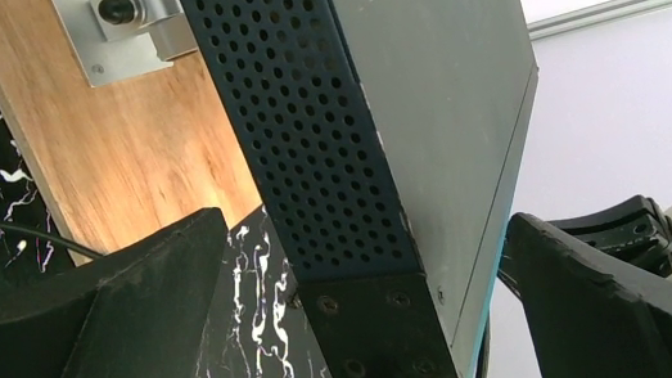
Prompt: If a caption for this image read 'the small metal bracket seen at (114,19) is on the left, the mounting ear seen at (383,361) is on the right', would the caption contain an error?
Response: No.

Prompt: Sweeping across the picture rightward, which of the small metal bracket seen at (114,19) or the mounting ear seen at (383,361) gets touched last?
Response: The mounting ear.

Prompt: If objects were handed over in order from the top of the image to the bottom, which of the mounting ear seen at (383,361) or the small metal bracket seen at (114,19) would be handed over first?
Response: The small metal bracket.

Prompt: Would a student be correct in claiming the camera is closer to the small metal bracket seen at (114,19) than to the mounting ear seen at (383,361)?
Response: No.

